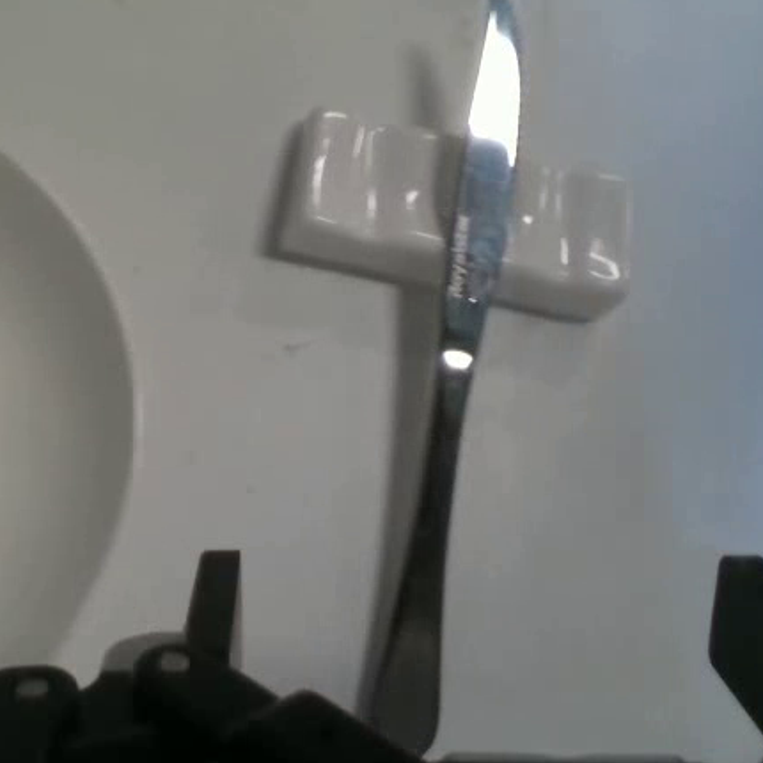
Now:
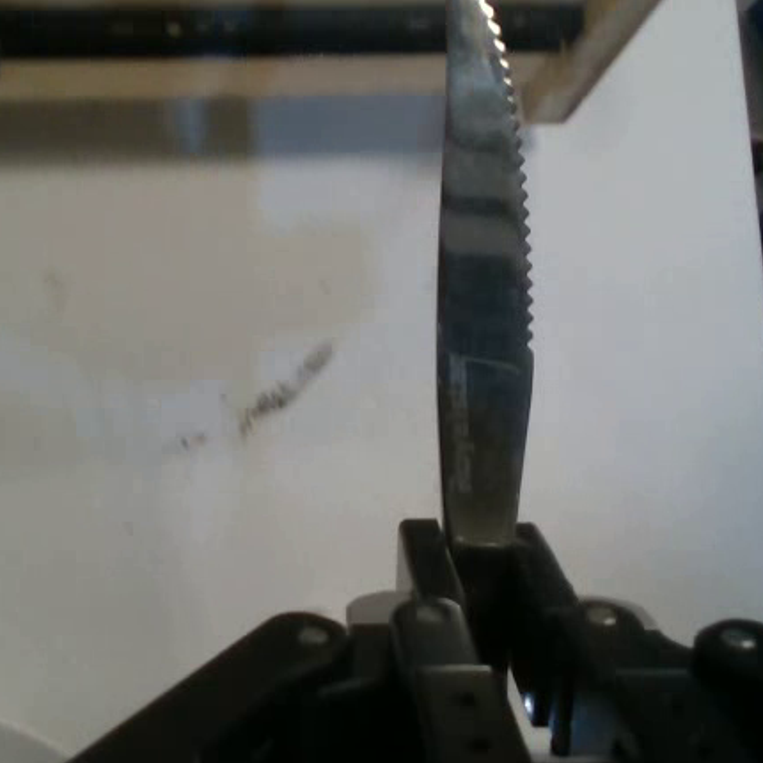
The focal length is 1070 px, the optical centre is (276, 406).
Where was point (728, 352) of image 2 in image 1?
out of view
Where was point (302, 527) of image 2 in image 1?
[309, 46]
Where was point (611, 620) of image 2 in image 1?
on the gripper
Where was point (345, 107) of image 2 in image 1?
out of view
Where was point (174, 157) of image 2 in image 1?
out of view
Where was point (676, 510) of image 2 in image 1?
[709, 106]
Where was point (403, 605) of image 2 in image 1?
on the gripper
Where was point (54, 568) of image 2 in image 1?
[30, 32]
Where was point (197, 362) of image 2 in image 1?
out of view
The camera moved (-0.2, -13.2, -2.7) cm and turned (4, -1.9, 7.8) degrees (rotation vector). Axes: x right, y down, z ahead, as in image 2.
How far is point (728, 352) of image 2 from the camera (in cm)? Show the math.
Same point in image 1: out of view, so can't triangulate
Estimated depth ~ 40.9 cm
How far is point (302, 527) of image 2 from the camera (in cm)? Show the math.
Same point in image 1: (309, 46)
Lens distortion: small
Without the rotation = (309, 46) rotated by (-4, 1.9, -7.8) degrees = (300, 123)
Parallax in y = 123 - 527 = -404 px
Pixels from centre = 123 - 406 = -283 px
Depth = (focal length * move down - pixels from centre * move ahead) / parallax = (1070 * (-13.2) - (-283) * (-2.7)) / (-404) = (-14124 - 764.1) / (-404) = -14888.1 / (-404) = 36.9 cm
